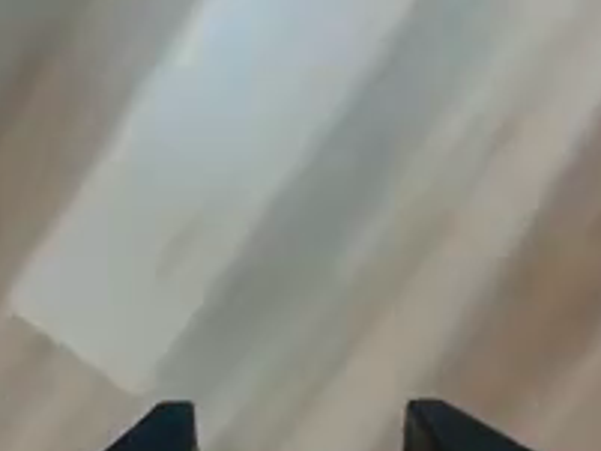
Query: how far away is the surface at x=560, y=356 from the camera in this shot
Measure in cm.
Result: 24.9
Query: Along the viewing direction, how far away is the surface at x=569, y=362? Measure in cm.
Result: 25.0
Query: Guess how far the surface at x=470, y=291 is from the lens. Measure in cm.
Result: 24.8
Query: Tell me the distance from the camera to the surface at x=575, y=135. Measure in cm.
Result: 24.6
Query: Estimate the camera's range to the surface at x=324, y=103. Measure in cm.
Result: 24.5
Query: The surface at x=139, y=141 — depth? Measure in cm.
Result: 24.5
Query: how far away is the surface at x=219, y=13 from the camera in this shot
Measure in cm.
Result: 24.3
